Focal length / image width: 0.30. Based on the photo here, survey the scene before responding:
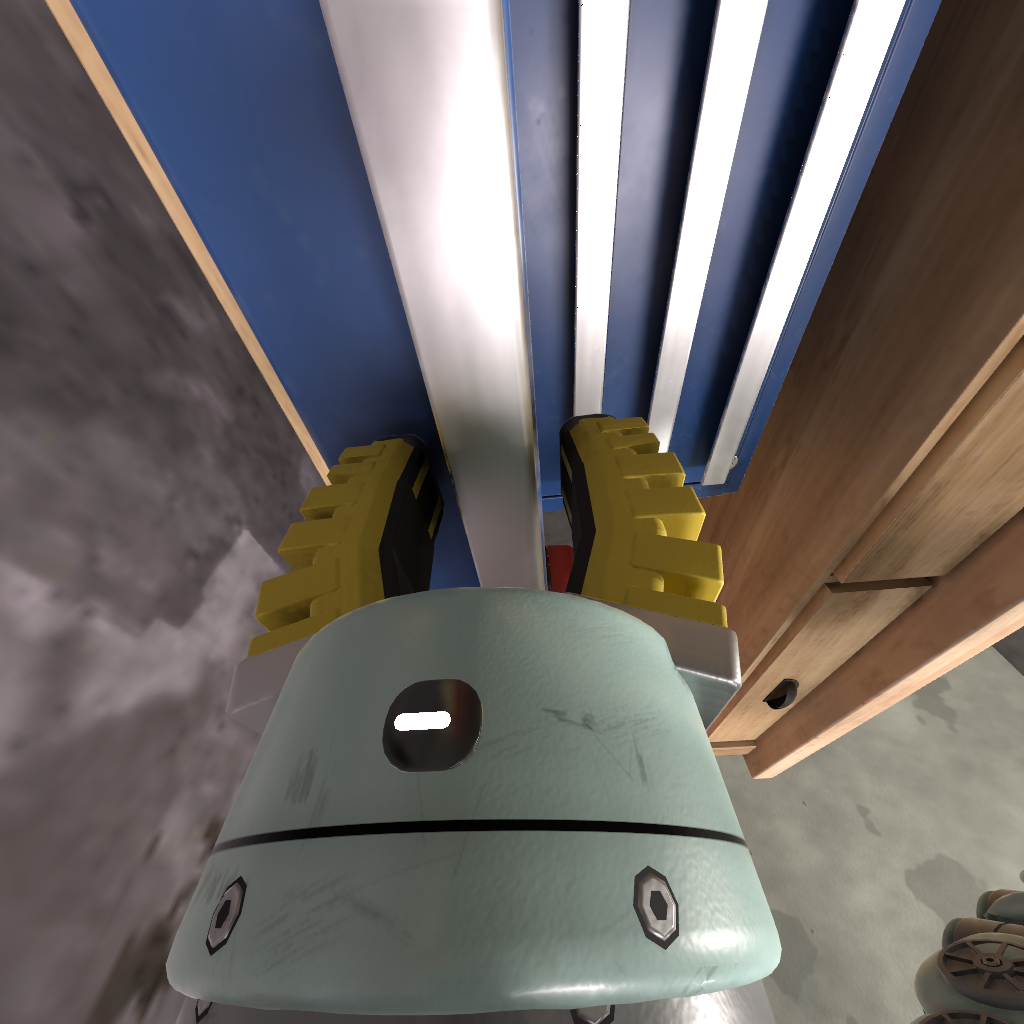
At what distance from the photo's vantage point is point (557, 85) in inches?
8.23

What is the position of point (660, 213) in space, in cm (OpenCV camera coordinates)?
(10.1, -20.4, 24.9)

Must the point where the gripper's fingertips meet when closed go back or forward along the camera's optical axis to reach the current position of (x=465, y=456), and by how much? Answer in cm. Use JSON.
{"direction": "back", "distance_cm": 2.2}

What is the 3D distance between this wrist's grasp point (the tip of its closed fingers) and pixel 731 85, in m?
0.252

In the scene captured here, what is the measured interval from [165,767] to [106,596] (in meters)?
0.164

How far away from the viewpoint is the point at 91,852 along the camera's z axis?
27.0 centimetres

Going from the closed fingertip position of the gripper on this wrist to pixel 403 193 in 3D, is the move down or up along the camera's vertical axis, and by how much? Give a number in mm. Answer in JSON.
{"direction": "up", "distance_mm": 44}

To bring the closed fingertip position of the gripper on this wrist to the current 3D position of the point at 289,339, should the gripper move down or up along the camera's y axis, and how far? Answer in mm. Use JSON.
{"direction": "up", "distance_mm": 42}

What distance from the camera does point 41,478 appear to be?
0.261 metres

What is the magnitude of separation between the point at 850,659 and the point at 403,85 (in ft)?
2.700

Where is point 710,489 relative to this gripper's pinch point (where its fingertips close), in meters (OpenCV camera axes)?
(0.233, -0.017, 0.301)

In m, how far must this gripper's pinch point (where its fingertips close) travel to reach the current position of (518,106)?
0.249

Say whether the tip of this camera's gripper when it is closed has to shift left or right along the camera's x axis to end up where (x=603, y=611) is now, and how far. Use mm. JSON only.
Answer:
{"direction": "right", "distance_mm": 17}

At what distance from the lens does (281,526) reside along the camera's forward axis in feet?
1.656

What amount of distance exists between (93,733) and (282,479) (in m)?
0.320

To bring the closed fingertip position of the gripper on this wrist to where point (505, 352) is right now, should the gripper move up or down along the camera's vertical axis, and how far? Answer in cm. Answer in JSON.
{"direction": "up", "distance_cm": 2.5}

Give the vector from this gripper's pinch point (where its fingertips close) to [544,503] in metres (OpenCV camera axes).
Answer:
(0.043, -0.001, 0.310)

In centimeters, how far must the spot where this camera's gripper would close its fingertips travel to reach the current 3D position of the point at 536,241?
23.1

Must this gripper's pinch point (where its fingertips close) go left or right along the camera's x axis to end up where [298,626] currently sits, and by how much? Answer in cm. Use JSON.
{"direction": "left", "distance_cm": 3.4}

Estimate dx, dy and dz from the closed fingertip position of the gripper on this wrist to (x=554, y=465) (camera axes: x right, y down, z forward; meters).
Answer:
(0.050, -0.041, 0.273)
